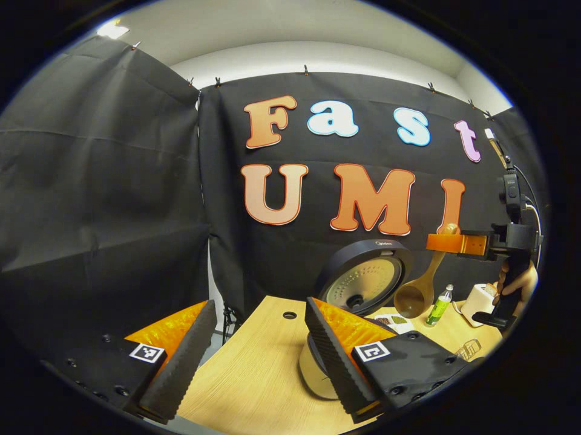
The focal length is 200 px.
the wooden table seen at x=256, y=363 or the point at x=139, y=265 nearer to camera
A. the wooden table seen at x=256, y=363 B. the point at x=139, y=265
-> A. the wooden table seen at x=256, y=363
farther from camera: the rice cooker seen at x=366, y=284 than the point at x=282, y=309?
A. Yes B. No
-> B. No
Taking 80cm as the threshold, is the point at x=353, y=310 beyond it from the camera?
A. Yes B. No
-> B. No
